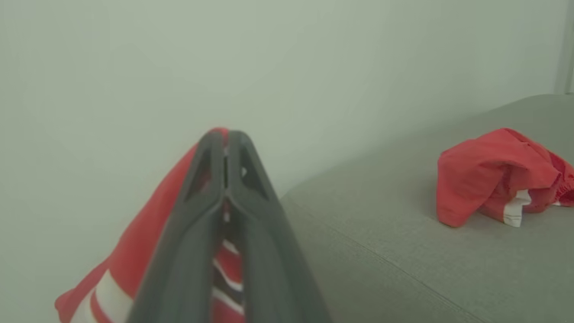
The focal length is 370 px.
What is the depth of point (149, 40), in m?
0.63
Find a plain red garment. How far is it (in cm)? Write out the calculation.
Pixel: (494, 178)
Edge pixels: (486, 133), (518, 226)
Size in the image = sqrt((518 - 486)^2 + (226 - 133)^2) = 98 px
Real size ≈ 12.8 cm
Distance = focal length * real size / size in the image = 370 * 12.8 / 98 = 48.3 cm
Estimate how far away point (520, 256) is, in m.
0.44
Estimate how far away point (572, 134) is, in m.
0.74
